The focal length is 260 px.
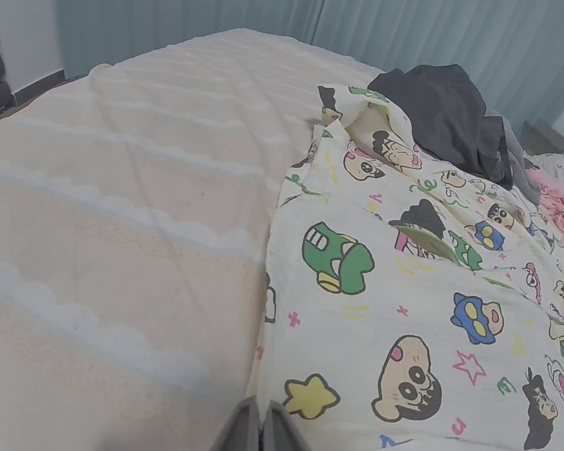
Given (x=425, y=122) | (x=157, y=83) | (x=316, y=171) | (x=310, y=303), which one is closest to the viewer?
(x=310, y=303)

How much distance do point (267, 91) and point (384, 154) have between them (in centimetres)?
20.7

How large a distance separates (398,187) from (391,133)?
9.6 cm

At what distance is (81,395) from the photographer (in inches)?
2.73

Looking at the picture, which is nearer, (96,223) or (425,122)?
(96,223)

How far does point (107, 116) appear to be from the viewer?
23.1cm

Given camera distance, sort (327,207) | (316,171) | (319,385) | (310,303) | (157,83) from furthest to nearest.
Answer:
(157,83) > (316,171) > (327,207) > (310,303) > (319,385)

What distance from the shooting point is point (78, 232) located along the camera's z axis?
124mm

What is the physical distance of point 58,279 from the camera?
0.10 meters

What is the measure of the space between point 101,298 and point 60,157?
154 mm

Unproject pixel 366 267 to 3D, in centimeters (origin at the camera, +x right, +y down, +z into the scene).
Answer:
(4.7, 2.2, 13.8)

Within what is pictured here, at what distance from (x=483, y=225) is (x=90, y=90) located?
516 mm

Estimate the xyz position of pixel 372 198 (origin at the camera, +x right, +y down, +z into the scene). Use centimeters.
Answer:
(7.3, -2.3, 20.5)

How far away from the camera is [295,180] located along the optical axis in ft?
0.66

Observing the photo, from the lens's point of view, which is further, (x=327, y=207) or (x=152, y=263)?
(x=327, y=207)

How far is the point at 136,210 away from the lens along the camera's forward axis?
14.8 centimetres

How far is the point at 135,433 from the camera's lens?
0.220 ft

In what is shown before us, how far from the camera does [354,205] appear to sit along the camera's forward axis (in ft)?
0.57

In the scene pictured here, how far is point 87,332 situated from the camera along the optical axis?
0.290 ft

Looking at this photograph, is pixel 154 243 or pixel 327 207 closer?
pixel 154 243

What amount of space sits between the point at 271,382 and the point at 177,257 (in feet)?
0.27

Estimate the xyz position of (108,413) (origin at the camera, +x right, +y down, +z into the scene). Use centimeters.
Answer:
(-6.8, 7.2, 6.9)

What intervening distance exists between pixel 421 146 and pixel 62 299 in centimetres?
46.8
